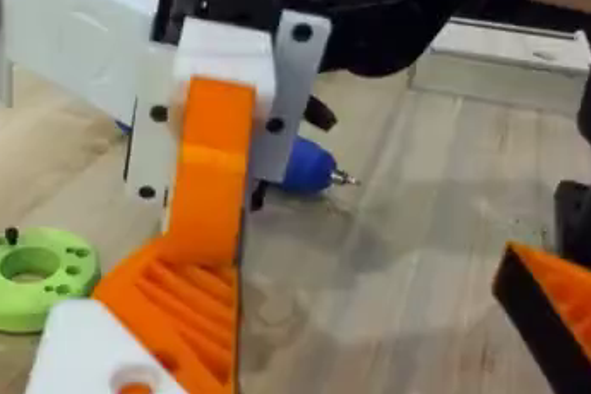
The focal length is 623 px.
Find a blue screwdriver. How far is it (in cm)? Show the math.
Position in the image: (304, 168)
Edge pixels: (311, 194), (331, 154)
Size in the image = sqrt((331 - 311)^2 + (194 - 154)^2) = 45 px
True size ≈ 3.5 cm
Distance = focal length * true size / size in the image = 623 * 3.5 / 45 = 48.5 cm
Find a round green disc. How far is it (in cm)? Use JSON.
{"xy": [26, 273], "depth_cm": 42.0}
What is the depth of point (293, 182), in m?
0.51
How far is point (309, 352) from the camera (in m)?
0.38
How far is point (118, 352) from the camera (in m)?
0.14
